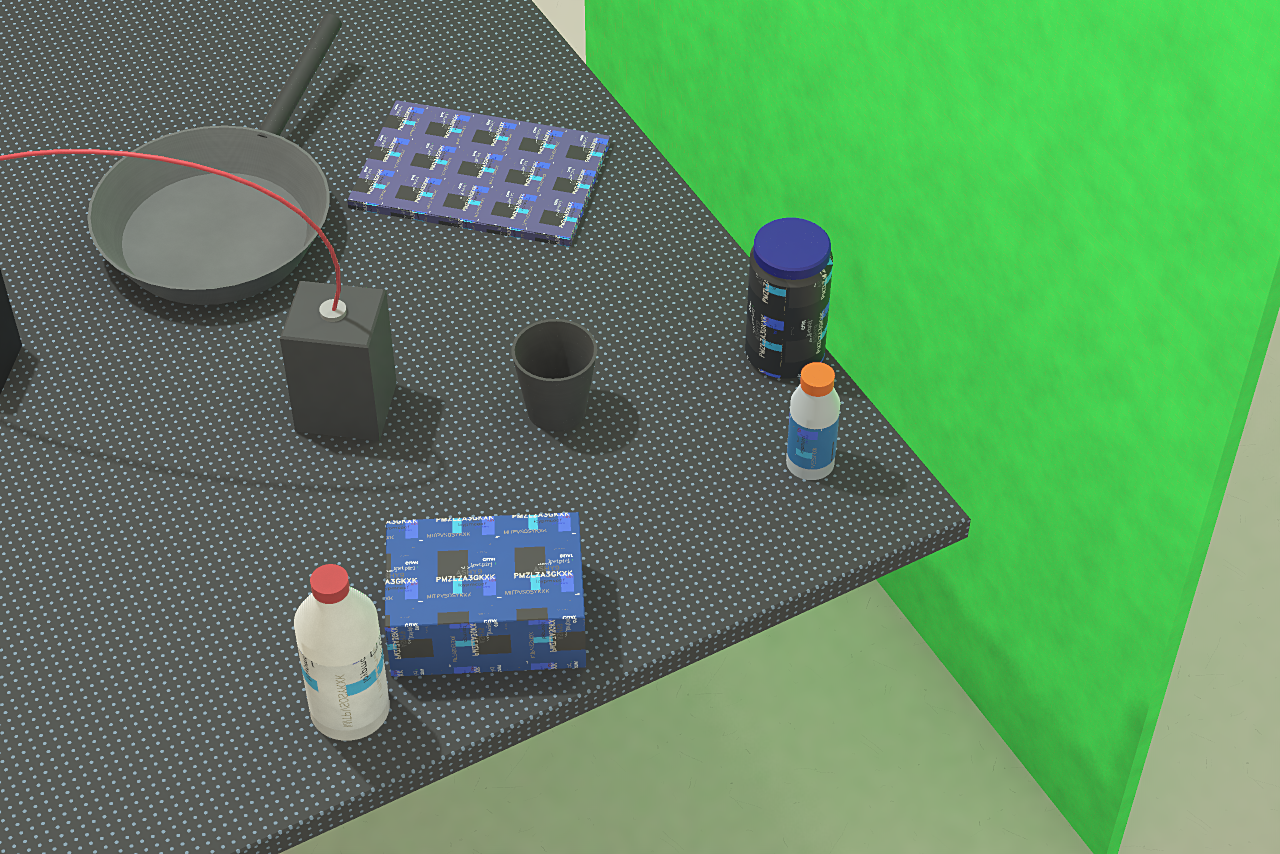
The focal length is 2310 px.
What depth would a depth sensor at the camera report for the book seen at (480, 173)? Tell me briefly.
Approximately 2.39 m.
What's the range from the camera to the cup seen at (555, 372)? Answer in a sentence.
The camera is 2.19 m from the cup seen at (555, 372).
I need to know which is nearer the camera, the bottle seen at (813, 423) or the point at (412, 127). Answer in a sentence.
The bottle seen at (813, 423) is closest.
Is the pan seen at (211, 215) more distant from the camera than 4 m? Yes or no?
no
Of the point at (464, 135) and the point at (470, 665), is the latter farther from the camera? Yes or no?
no
Does the camera see the point at (9, 343) at a greater distance than the point at (185, 47)? Yes or no?
no
At what distance from the camera does the point at (808, 19) appear? Tell me briefly.
2.67 m or so.
Depth estimate for the point at (394, 196), please. Tell me briefly.
2.36 m.
